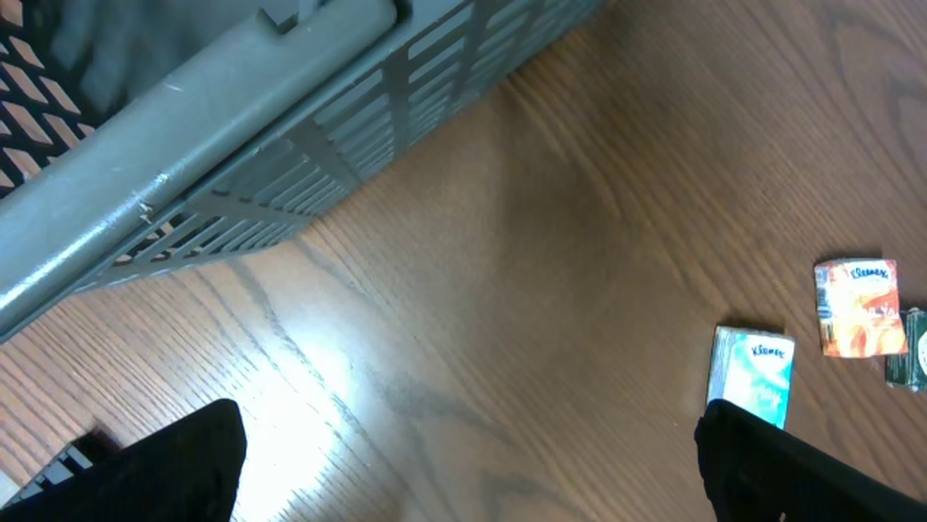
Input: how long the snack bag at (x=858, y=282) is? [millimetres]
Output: around 74 millimetres
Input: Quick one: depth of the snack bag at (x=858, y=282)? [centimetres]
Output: around 35.4 centimetres
